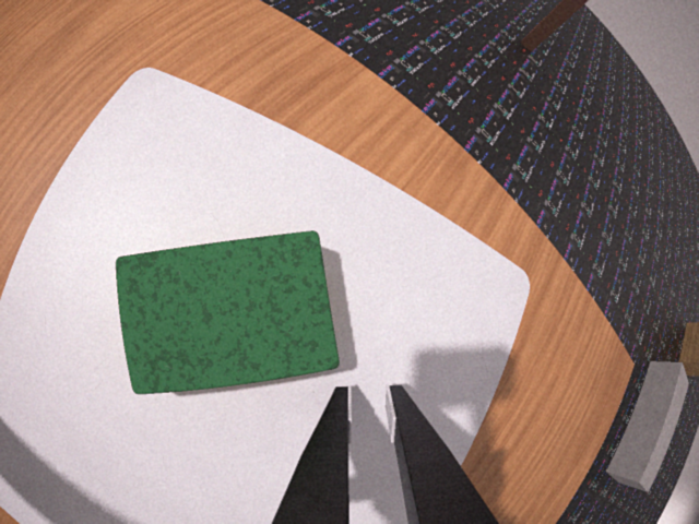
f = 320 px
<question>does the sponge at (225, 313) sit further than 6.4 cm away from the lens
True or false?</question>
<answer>True.</answer>
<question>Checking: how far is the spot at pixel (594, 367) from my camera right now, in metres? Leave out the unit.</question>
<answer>0.224</answer>
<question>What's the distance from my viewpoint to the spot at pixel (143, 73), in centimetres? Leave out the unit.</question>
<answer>16.3</answer>
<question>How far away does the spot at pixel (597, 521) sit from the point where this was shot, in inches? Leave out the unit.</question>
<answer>44.6</answer>
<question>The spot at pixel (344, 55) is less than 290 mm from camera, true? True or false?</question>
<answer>True.</answer>
